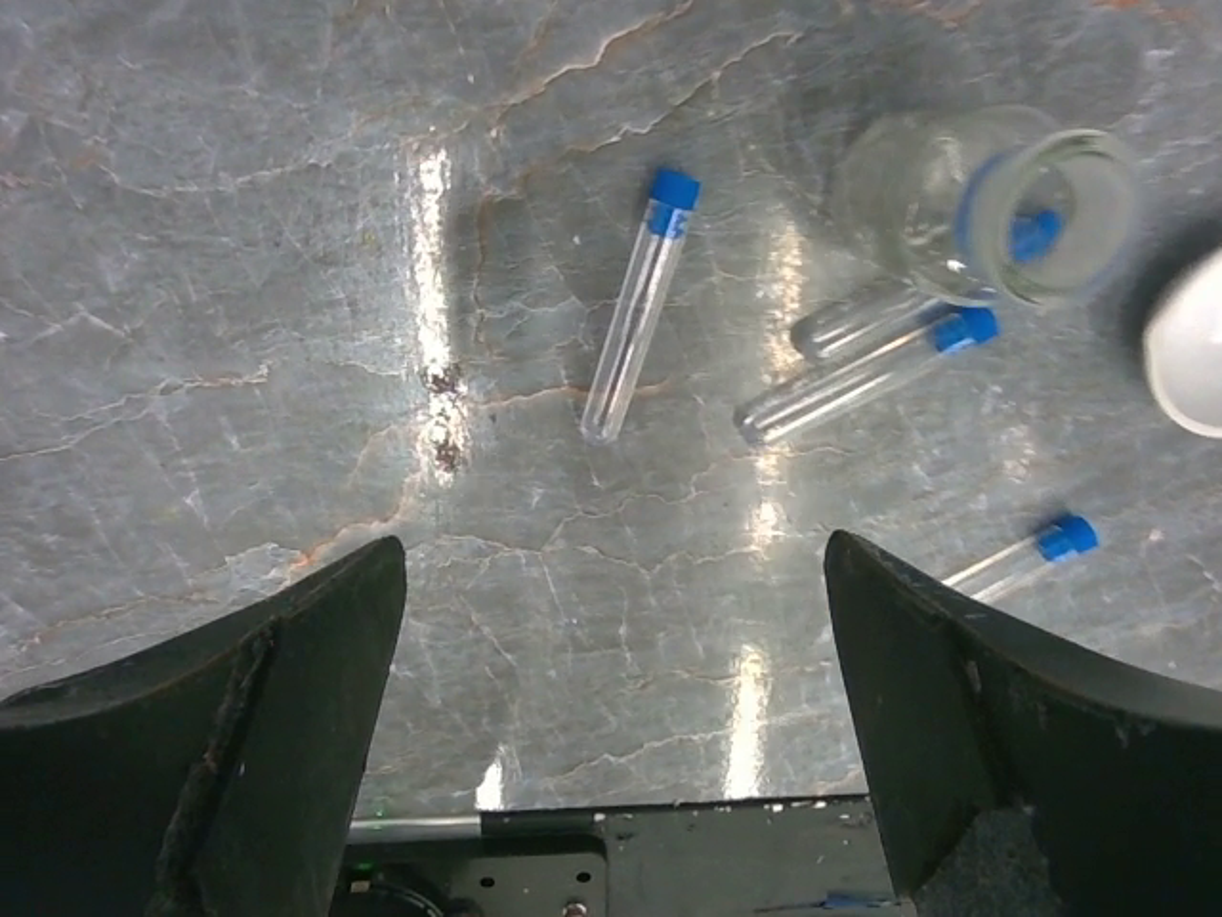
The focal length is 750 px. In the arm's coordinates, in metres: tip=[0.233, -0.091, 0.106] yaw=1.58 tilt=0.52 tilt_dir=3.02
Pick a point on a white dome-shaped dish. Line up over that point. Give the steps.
White dome-shaped dish: pixel (1186, 325)
Where the gripper would land: (593, 410)
Offset right in the image ≈ 0.183 m
Offset up in the image ≈ 0.028 m
Image right, in the arm's axes = (cos(yaw), sin(yaw)) = (cos(1.58), sin(1.58)) = (-0.009, 1.000)
Image up, in the arm's axes = (-sin(yaw), cos(yaw)) = (-1.000, -0.009)
Move = offset right · image right + offset up · image up = 0.183 · (-0.009, 1.000) + 0.028 · (-1.000, -0.009) = (-0.030, 0.183) m
New position = tip + move = (0.233, -0.091) + (-0.030, 0.183) = (0.203, 0.092) m
Length of the move = √((-0.030)² + 0.183²) = 0.185 m
Lined up already (within 0.02 m)? 0.185 ≥ 0.02, so no
